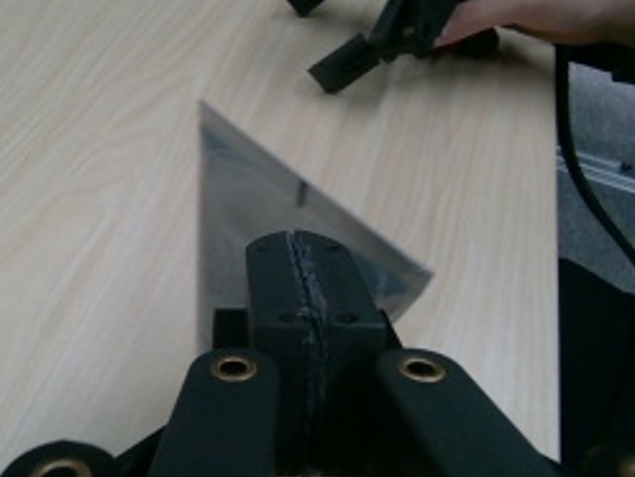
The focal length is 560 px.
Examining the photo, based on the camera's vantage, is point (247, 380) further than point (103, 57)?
No

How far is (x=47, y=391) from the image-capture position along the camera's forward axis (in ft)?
0.701

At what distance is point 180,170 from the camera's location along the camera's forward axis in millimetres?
305

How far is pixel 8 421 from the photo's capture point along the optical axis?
0.666 ft

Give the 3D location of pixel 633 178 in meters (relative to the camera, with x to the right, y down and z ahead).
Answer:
(0.742, -0.142, 1.424)

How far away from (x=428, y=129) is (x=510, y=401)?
7.15 inches

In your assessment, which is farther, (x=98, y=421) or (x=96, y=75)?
(x=96, y=75)

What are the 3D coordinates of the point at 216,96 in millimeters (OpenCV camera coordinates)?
(-65, -91, 352)

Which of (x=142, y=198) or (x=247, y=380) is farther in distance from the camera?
(x=142, y=198)

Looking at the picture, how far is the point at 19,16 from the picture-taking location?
0.369 m

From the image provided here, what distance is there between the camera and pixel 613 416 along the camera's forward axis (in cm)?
34.1

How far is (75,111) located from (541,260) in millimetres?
278

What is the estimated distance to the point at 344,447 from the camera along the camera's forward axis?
0.083 metres

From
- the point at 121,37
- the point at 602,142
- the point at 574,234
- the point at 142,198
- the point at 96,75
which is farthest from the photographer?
the point at 602,142

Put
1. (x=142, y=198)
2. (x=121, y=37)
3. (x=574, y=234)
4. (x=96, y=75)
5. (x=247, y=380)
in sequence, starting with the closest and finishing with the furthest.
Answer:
1. (x=247, y=380)
2. (x=142, y=198)
3. (x=96, y=75)
4. (x=121, y=37)
5. (x=574, y=234)

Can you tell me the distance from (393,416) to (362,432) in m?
0.016

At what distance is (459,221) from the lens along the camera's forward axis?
1.054 feet

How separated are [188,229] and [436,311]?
12.9 centimetres

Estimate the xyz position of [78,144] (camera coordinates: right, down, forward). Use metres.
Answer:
(-0.136, -0.053, 0.302)

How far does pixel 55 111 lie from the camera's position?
0.315 meters

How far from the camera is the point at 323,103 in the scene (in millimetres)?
367

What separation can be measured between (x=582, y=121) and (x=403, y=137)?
4.564 ft

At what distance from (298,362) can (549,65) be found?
43.1 cm
